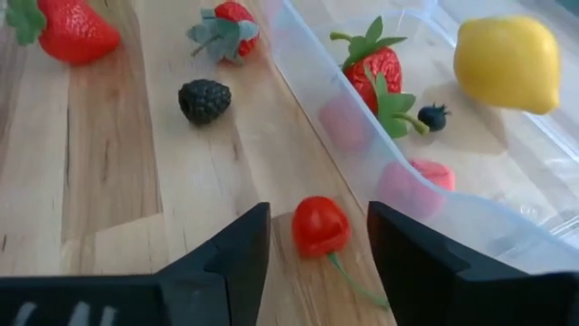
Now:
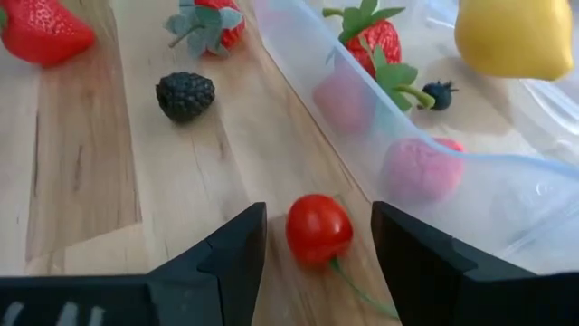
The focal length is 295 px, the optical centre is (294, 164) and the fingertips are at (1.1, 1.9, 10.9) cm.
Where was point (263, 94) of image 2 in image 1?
[274, 102]
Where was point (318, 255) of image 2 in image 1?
[319, 250]
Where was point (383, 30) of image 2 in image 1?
[385, 58]
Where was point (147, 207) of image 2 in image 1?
[167, 200]
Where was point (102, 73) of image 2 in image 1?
[126, 74]
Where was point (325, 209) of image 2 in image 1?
[325, 210]
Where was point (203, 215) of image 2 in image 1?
[217, 209]
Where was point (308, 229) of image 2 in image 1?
[310, 226]
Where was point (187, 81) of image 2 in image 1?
[207, 89]
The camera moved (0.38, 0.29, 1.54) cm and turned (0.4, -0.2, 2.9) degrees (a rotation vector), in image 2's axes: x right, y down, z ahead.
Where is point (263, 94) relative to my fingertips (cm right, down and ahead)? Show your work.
Match in image 1: (274, 102)
Lens distortion: small
Without the rotation = (274, 102) rotated by (-0.4, 0.2, -2.9) degrees = (272, 105)
Shift in y = 105 − 94 = 11 px
Pixels from centre = 105 − 164 = -59 px
Depth = (focal length × move down − pixels from centre × move ahead) / shift = (295 × 0.29 − (-59) × 1.54) / 11 = (85.55 − (-90.86)) / 11 = 176.41 / 11 = 16.0 cm
Right of the camera = (x − centre x) × depth / focal length = (263 − 294) × 16.0 / 295 = -1.7 cm
Down from the camera = (y − centre y) × depth / focal length = (94 − 164) × 16.0 / 295 = -3.8 cm
Offset = (right, down, depth) − fingertips = (-1.7, -3.8, 16.0) − (1.1, 1.9, 10.9) = (-2.8, -5.7, 5.1) cm
Would the fingertips close on that exact spot? no
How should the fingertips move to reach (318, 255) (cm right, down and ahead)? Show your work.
Match in image 1: (319, 250)
Lens distortion: small
Without the rotation = (319, 250) rotated by (-0.4, 0.2, -2.9) degrees = (324, 251)
Shift in x = 324 − 318 = 6 px, too small to triangulate
Depth by eye ≈ 10.4 cm
Right of the camera = (x − centre x) × depth / focal length = (318 − 294) × 10.4 / 295 = 0.8 cm
Down from the camera = (y − centre y) × depth / focal length = (255 − 164) × 10.4 / 295 = 3.2 cm
Offset = (right, down, depth) − fingertips = (0.8, 3.2, 10.4) − (1.1, 1.9, 10.9) = (-0.3, 1.3, -0.5) cm
Would the fingertips close on that exact spot? maybe
